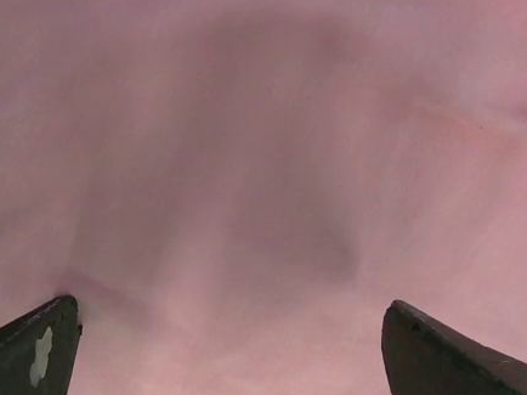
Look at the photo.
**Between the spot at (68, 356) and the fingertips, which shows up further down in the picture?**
The spot at (68, 356).

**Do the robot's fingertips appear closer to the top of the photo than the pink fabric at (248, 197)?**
No.

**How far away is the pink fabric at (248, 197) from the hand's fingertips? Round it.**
3 centimetres.

